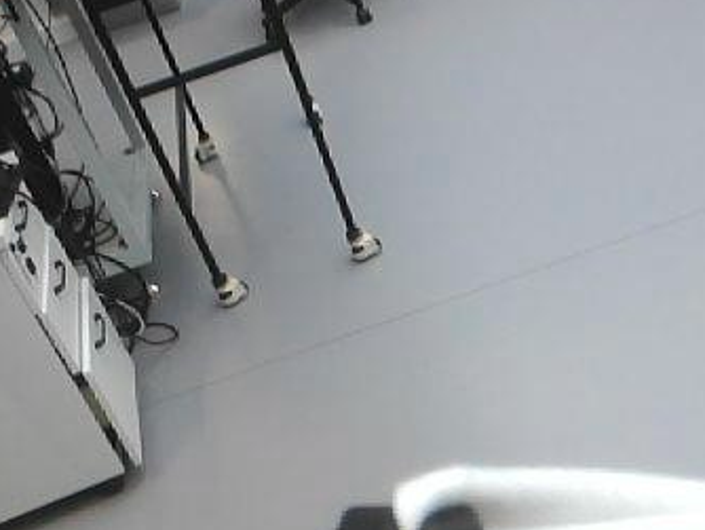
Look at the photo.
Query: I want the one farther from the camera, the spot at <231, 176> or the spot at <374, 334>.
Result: The spot at <231, 176> sits farther back.
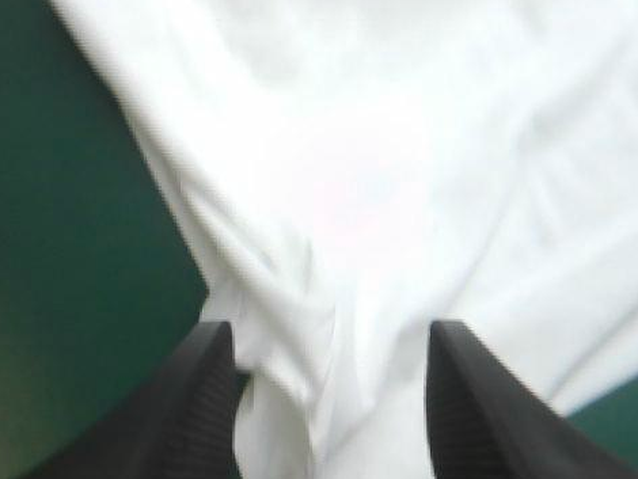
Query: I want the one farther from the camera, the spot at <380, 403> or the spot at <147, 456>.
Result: The spot at <380, 403> sits farther back.
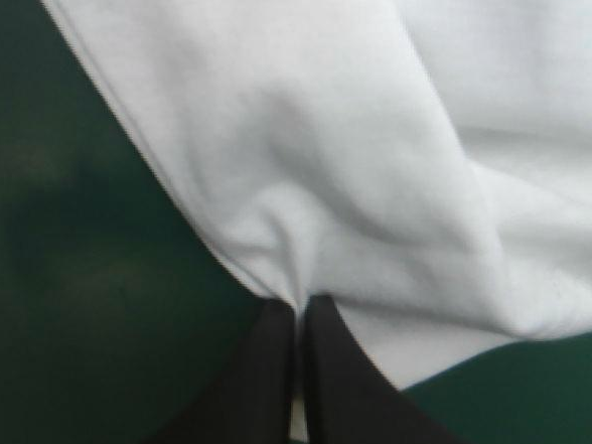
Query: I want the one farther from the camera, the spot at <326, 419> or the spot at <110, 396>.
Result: The spot at <110, 396> sits farther back.
